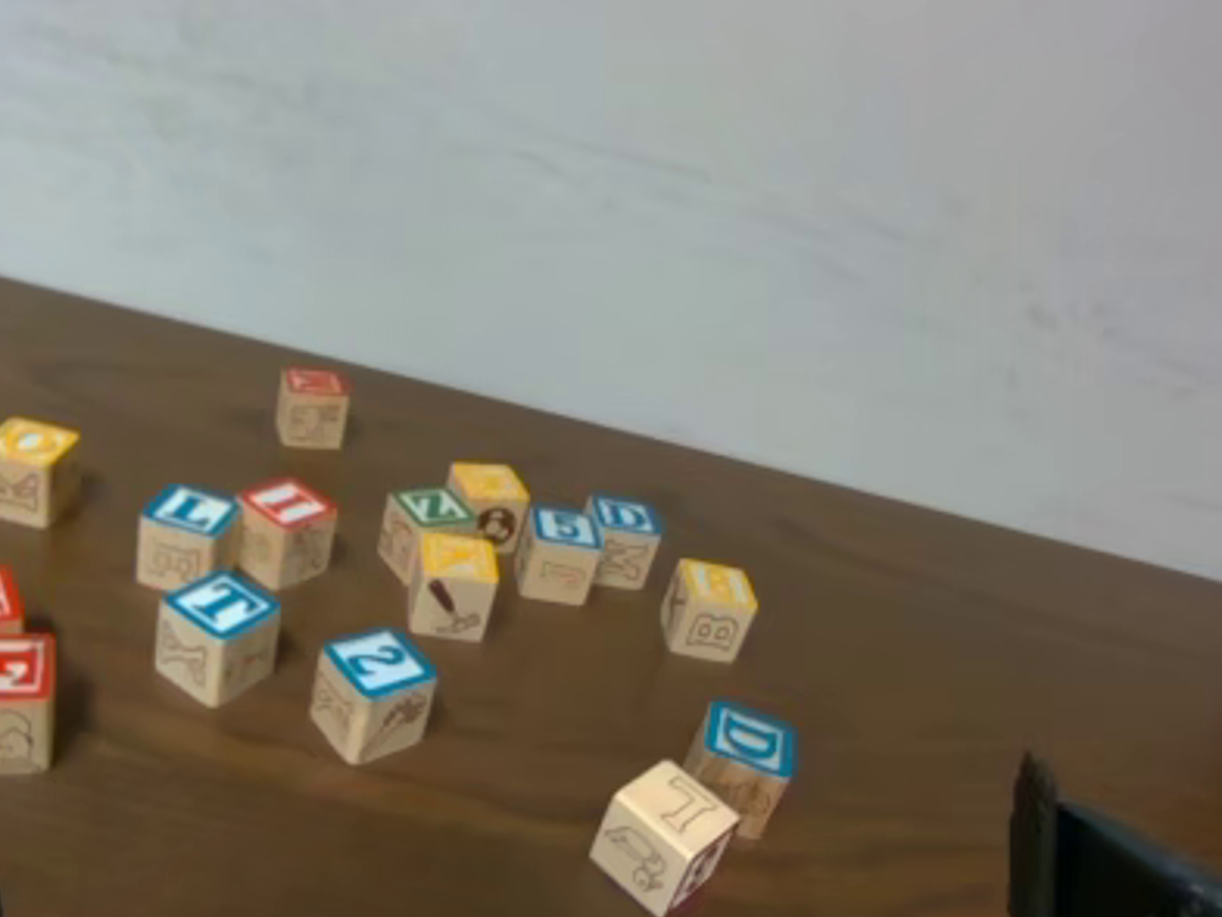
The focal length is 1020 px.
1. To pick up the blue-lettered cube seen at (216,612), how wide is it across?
The estimated width of the blue-lettered cube seen at (216,612) is 3.8 centimetres.
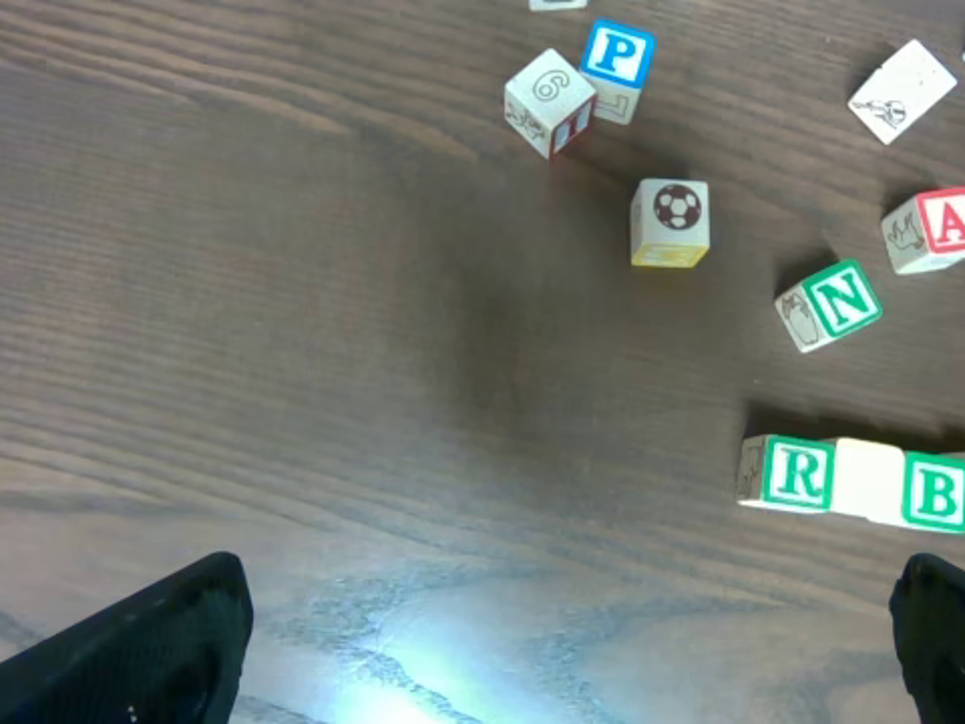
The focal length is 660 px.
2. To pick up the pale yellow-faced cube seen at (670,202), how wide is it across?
The estimated width of the pale yellow-faced cube seen at (670,202) is 3.3 centimetres.
